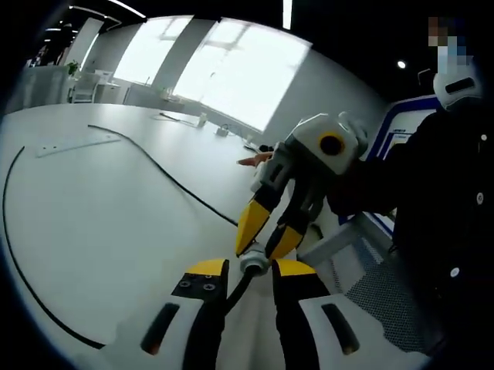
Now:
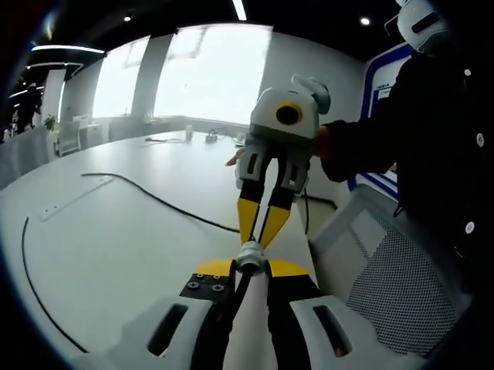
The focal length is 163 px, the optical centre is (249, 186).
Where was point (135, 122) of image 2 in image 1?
[153, 94]
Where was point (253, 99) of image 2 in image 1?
[271, 108]
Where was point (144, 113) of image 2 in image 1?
[164, 89]
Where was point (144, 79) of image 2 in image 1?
[174, 56]
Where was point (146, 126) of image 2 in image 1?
[162, 101]
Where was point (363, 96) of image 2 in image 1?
[377, 135]
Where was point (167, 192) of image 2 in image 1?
[170, 167]
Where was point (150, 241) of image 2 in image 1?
[142, 209]
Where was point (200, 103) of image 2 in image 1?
[220, 96]
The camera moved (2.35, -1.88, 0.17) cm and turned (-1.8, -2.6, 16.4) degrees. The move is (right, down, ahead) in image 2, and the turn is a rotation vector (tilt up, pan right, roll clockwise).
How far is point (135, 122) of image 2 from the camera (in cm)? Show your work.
Same point in image 1: (153, 94)
Lens distortion: too large to triangulate
Estimated depth ~ 215.1 cm
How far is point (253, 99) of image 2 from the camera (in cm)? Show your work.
Same point in image 1: (271, 108)
Lens distortion: too large to triangulate
Estimated depth ~ 218.5 cm
